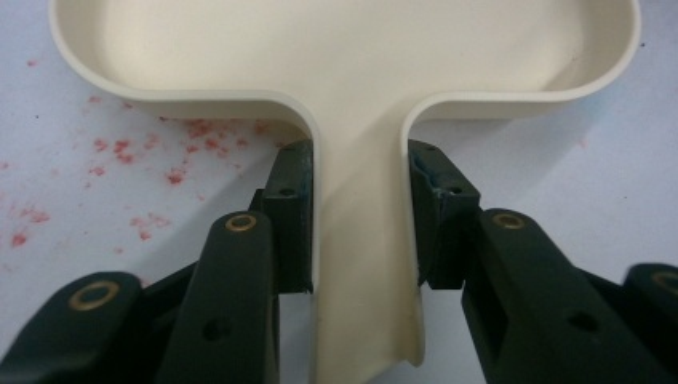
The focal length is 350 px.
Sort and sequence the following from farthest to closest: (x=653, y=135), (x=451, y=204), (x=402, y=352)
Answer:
1. (x=653, y=135)
2. (x=402, y=352)
3. (x=451, y=204)

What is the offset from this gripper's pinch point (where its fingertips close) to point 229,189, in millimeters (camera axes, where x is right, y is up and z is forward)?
(-43, -4, 12)

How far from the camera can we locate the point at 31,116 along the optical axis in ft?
0.386

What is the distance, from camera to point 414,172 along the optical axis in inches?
3.27

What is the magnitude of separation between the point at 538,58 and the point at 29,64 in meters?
0.172

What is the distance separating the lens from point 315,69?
0.108 m

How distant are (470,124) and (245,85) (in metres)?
0.081

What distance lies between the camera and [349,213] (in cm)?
9.8

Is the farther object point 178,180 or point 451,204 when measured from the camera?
point 178,180

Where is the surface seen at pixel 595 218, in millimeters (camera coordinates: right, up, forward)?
(96, -10, 129)

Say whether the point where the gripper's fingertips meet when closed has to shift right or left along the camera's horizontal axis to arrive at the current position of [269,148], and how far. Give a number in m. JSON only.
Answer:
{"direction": "left", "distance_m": 0.029}

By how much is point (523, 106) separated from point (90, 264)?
5.58 inches

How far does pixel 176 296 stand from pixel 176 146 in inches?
2.88

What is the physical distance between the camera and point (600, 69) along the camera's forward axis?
0.327 feet

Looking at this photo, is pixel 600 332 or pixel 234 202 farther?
pixel 234 202

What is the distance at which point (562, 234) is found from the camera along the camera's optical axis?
0.127 metres

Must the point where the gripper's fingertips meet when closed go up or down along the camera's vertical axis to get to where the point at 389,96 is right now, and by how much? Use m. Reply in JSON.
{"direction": "up", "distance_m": 0.025}

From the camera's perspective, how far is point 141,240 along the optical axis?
116mm

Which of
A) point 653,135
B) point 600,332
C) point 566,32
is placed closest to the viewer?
point 600,332

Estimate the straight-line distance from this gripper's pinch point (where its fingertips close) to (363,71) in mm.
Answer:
33

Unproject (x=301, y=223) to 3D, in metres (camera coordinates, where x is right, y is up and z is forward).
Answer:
(-0.008, -0.006, 0.069)

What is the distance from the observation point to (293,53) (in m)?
0.108

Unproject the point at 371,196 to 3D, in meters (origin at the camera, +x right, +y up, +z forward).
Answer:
(0.009, -0.001, 0.099)

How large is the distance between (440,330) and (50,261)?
132 millimetres

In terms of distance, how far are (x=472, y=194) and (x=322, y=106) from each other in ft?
0.181

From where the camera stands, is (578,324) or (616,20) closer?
(578,324)

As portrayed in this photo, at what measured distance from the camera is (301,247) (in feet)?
0.234
